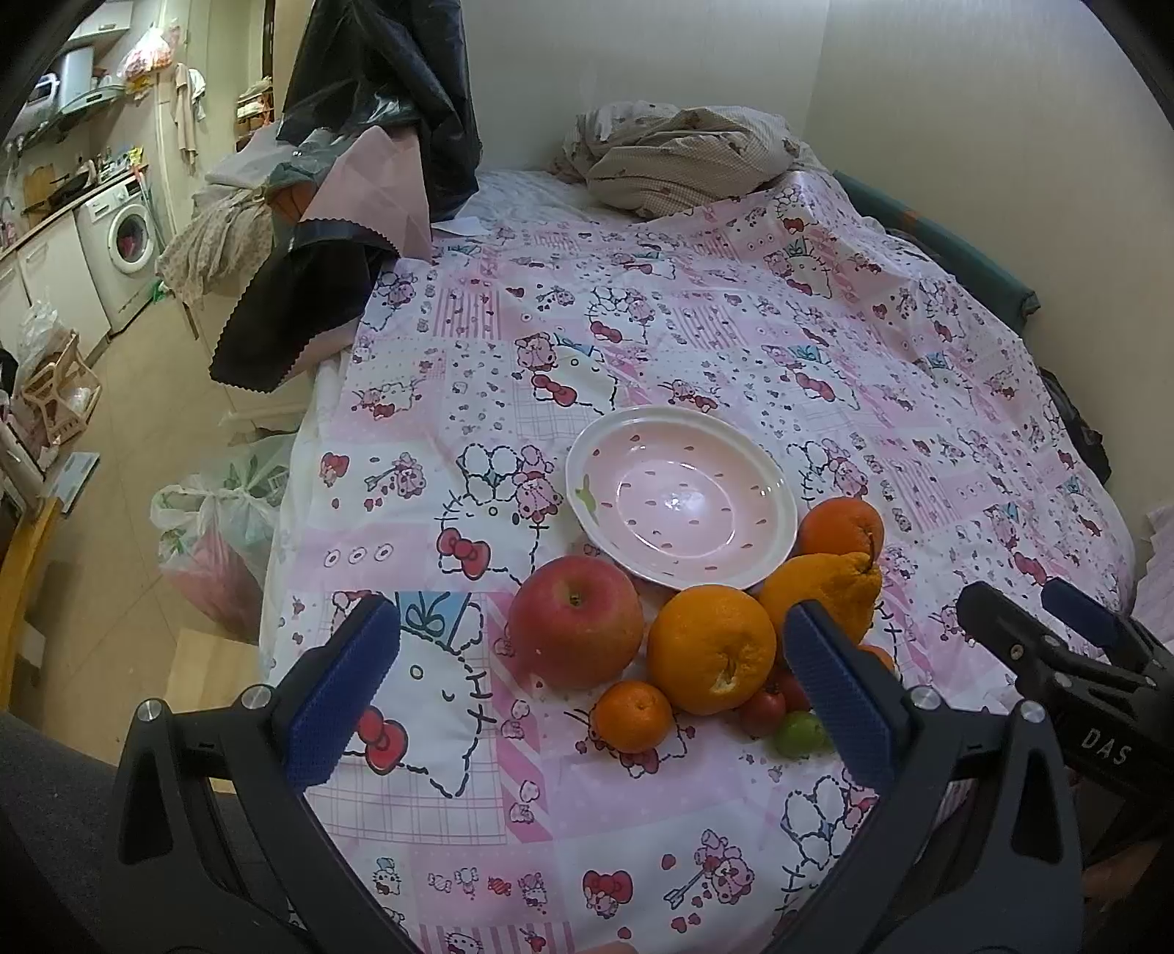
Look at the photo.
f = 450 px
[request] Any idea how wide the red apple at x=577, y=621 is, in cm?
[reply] 7.8 cm
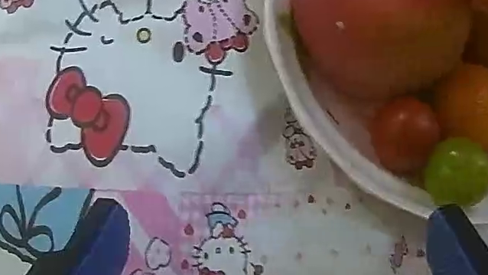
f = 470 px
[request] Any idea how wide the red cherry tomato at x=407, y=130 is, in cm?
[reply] 3.0 cm
